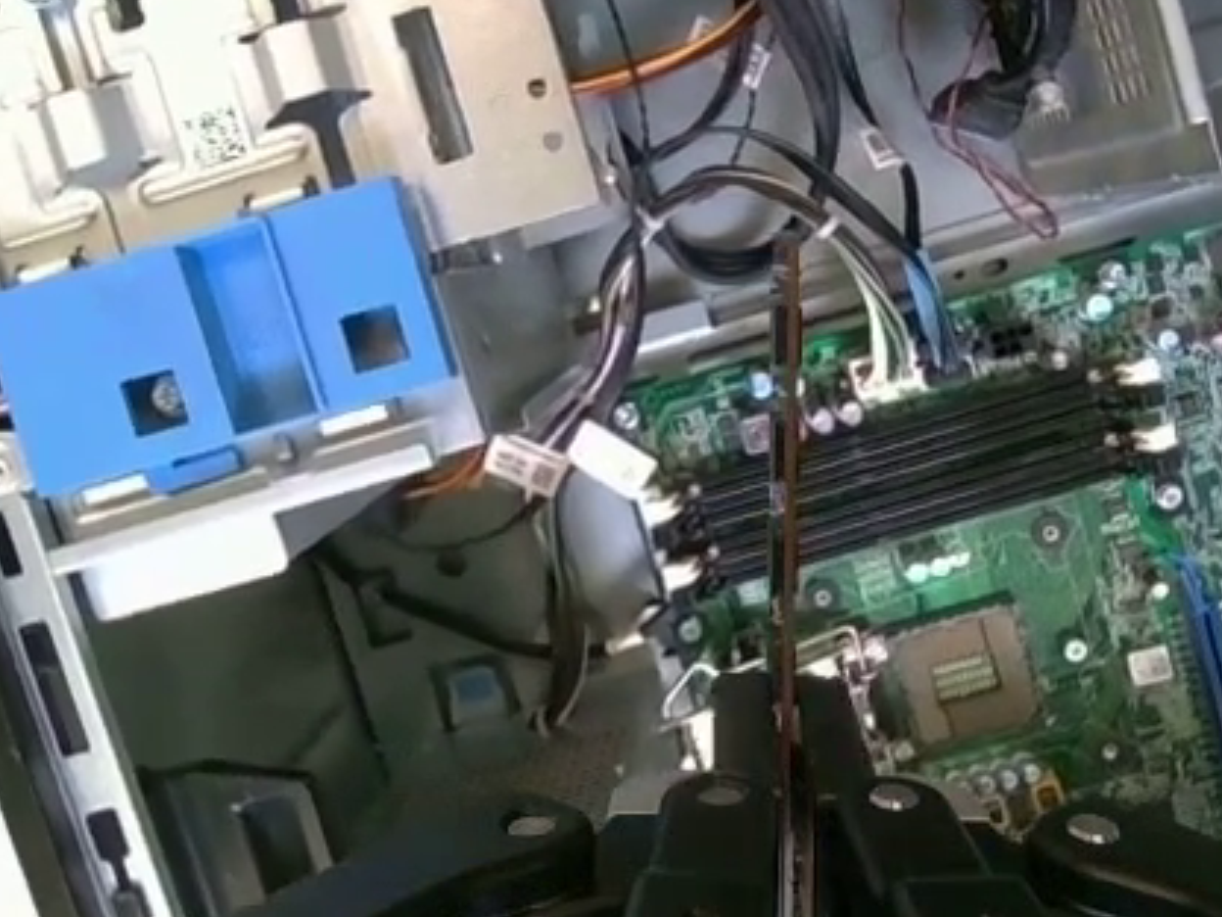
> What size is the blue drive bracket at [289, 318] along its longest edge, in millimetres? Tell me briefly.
82 millimeters or so.
